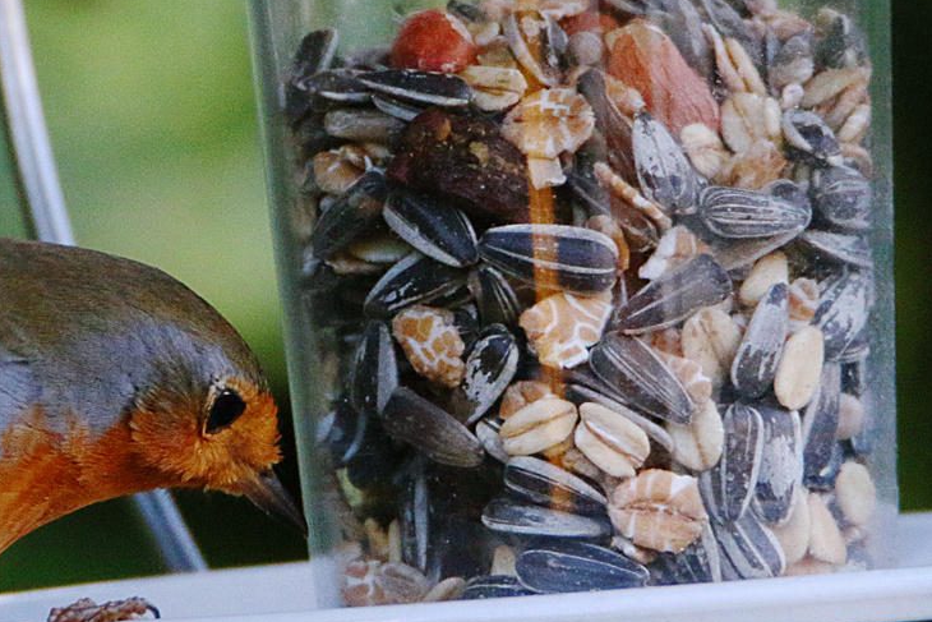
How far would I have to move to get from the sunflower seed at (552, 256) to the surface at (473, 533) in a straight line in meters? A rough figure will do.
0.03 meters.
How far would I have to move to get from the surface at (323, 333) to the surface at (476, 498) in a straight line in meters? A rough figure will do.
0.03 meters.
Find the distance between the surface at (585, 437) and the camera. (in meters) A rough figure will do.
0.28 meters.
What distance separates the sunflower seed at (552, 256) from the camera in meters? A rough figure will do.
0.28 meters.
